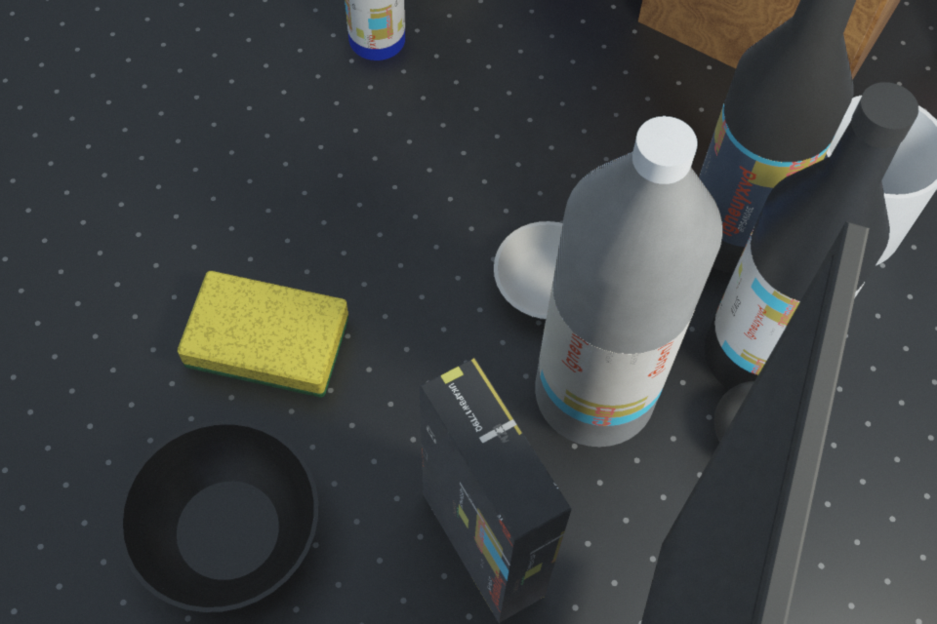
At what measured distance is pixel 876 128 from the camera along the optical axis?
625 mm

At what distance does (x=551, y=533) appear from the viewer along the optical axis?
665mm

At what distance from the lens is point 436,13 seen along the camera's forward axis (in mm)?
1038

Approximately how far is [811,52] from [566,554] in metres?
0.363

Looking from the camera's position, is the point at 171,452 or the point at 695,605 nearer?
the point at 695,605

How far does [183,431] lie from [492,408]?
0.832 feet

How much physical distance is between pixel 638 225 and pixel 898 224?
0.332 metres

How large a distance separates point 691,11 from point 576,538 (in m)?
0.448

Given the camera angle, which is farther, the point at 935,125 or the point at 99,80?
the point at 99,80

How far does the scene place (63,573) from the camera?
2.657 ft

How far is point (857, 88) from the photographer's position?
1010 mm

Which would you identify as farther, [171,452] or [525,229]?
[525,229]

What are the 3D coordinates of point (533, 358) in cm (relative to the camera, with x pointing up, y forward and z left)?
(-3.4, 89.0, -4.8)

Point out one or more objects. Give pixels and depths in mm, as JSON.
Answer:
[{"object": "bottle", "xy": [626, 286], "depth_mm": 652}]

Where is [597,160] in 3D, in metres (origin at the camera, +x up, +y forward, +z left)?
(0.122, 0.971, -0.104)

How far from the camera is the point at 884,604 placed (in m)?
0.812

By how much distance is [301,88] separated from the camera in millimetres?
998

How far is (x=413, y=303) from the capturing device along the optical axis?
0.909 meters
